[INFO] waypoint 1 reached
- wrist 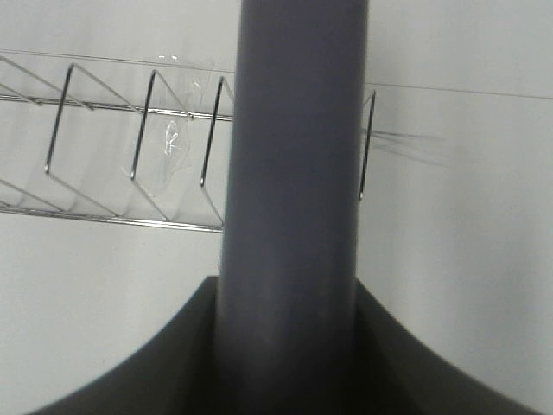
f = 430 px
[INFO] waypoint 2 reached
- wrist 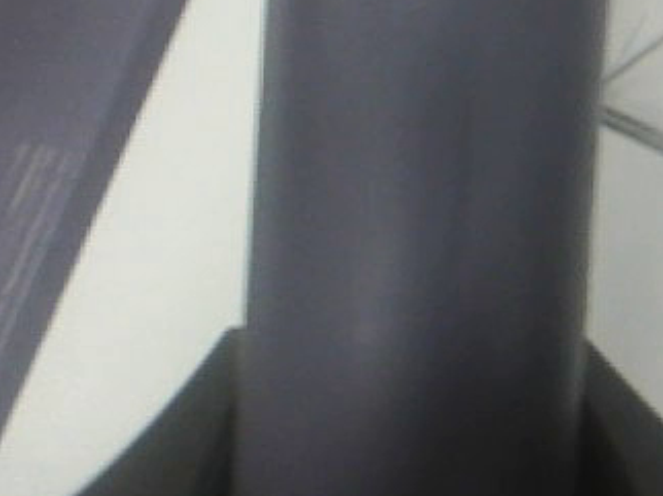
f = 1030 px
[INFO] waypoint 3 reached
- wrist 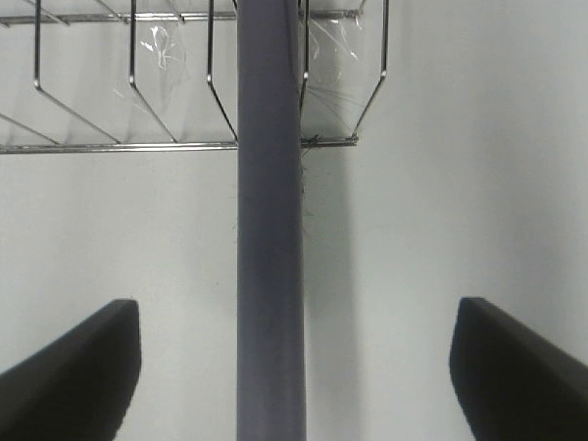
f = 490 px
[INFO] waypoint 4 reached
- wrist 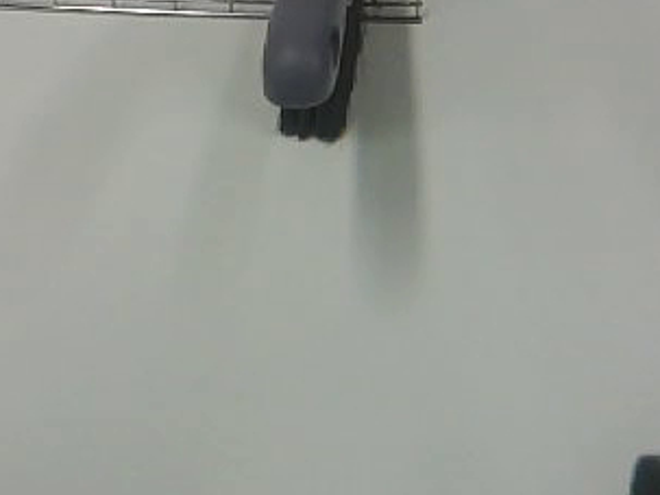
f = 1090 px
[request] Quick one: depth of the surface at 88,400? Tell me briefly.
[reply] It's about 0.442 m away.
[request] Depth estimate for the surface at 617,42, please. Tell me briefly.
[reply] 0.630 m or so.
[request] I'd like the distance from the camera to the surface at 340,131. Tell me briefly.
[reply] 0.570 m or so.
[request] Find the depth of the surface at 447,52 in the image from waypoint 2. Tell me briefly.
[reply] Close to 0.089 m.
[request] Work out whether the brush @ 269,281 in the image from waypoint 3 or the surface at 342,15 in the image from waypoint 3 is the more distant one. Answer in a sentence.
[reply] I think the surface at 342,15 in the image from waypoint 3.
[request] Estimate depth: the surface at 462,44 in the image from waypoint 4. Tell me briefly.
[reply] 0.628 m from the camera.
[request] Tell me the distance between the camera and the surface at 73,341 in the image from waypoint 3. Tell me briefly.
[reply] Approximately 0.095 m.
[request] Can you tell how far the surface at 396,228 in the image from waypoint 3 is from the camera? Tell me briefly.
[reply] Roughly 0.318 m from the viewpoint.
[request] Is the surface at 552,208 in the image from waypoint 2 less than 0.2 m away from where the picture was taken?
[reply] yes
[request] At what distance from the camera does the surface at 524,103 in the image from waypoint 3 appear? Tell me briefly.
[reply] Roughly 0.320 m.
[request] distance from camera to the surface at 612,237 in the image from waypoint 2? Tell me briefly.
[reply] Close to 0.344 m.
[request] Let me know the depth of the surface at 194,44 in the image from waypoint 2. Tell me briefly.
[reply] Roughly 0.338 m from the viewpoint.
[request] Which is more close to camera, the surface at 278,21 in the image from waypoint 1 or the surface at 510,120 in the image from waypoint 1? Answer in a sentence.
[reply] The surface at 278,21 in the image from waypoint 1 is in front.
